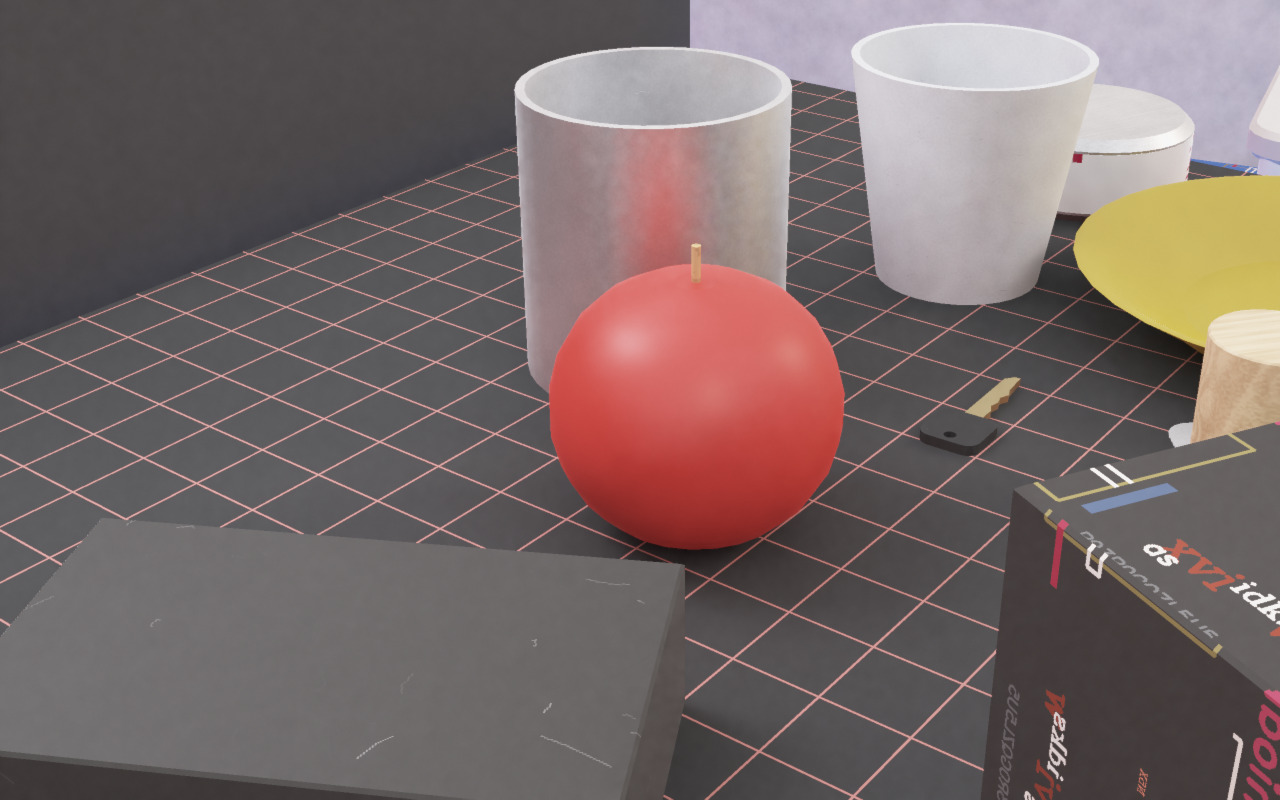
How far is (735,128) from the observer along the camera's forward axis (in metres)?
0.495

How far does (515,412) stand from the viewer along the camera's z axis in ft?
1.763

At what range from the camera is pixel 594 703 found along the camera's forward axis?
33.8 centimetres

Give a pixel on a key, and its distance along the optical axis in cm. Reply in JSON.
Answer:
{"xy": [968, 424], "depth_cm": 51.9}

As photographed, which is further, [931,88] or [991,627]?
[931,88]

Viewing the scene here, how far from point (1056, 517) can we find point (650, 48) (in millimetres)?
349

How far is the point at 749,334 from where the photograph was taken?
427mm

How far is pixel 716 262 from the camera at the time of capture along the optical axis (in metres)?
0.512

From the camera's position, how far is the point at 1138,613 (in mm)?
233

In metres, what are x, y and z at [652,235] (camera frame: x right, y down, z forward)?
(0.004, -0.050, 0.504)

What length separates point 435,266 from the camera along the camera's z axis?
25.40 inches

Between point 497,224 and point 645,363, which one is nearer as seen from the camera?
point 645,363

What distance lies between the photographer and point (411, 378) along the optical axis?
56.0 cm

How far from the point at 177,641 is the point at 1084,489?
0.660 ft

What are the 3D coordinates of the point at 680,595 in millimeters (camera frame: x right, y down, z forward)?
(9, 45, 379)

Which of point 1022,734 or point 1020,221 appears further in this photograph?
point 1020,221

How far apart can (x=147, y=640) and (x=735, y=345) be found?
160 millimetres

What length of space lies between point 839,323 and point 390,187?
0.254m
